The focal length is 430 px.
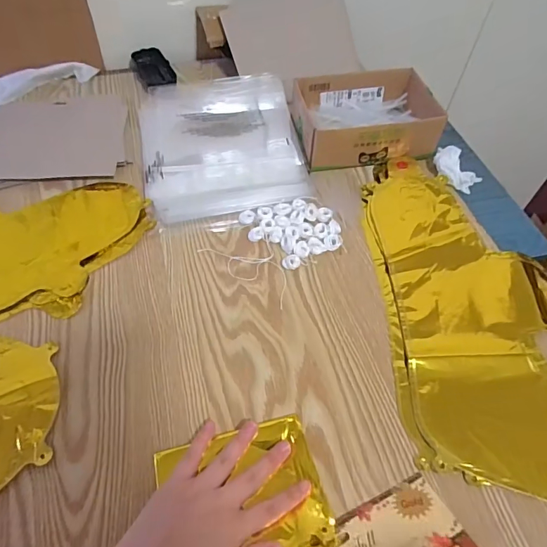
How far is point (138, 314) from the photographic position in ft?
1.537

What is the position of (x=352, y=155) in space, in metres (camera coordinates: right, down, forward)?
(0.107, -0.162, 0.595)

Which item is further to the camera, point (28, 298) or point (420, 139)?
point (420, 139)

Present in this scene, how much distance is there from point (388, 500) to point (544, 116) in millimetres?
1482

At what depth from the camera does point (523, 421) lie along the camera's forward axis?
1.398 feet

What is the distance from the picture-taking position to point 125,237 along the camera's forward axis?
0.527 metres

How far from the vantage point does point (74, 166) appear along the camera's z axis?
596 millimetres

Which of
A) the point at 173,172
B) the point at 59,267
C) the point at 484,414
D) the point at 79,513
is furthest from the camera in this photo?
the point at 173,172

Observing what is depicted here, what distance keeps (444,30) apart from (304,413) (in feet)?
3.077

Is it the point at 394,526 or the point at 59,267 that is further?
the point at 59,267

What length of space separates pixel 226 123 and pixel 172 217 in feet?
0.641

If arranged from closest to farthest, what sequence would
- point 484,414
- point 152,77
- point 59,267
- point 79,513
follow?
point 79,513
point 484,414
point 59,267
point 152,77

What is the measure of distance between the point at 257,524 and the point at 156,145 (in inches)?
19.34

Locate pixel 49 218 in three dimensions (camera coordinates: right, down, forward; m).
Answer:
(-0.290, -0.071, 0.538)

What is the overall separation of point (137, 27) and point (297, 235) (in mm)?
504

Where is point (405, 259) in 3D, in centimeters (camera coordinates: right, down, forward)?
(15.6, -1.8, 52.9)

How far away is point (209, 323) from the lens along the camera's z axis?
467mm

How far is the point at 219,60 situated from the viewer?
0.786 meters

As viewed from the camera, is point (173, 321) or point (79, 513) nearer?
point (79, 513)

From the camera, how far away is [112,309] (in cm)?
47.0

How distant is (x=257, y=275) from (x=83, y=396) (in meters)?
0.223

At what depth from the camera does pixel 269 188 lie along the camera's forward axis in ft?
1.911

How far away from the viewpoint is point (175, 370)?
0.435m
